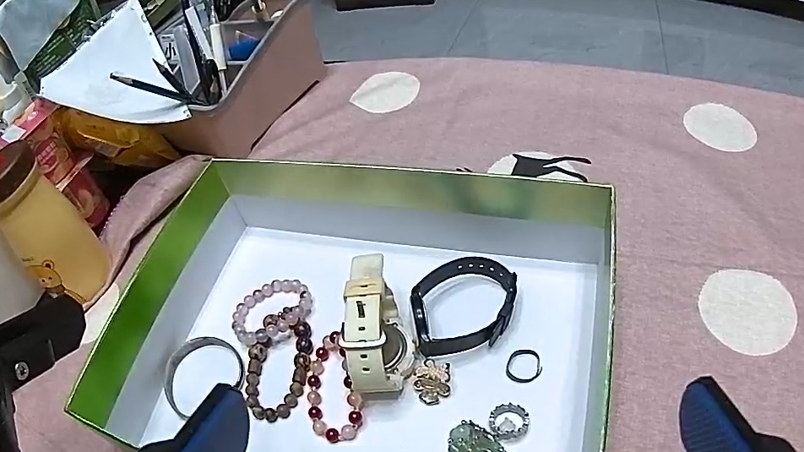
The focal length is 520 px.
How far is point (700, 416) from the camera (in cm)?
10.0
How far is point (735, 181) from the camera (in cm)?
39.2
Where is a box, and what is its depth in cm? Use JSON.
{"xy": [247, 224], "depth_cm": 39.0}
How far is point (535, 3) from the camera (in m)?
1.616
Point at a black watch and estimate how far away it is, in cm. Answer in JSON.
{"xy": [472, 265], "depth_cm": 33.4}
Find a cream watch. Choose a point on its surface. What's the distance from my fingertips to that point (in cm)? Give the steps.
Where the fingertips would meet: at (471, 380), depth ≈ 12.9 cm
Cream watch: at (378, 350), depth ≈ 25.9 cm
Forward = object depth - fingertip depth = 25.9 - 12.9 = 13.0 cm
Right of the fingertips ≈ -4.6 cm
Down from the fingertips ≈ 2.1 cm
Distance = √(forward² + right² + down²) = √(13.0² + (-4.6)² + 2.1²) = 13.9 cm
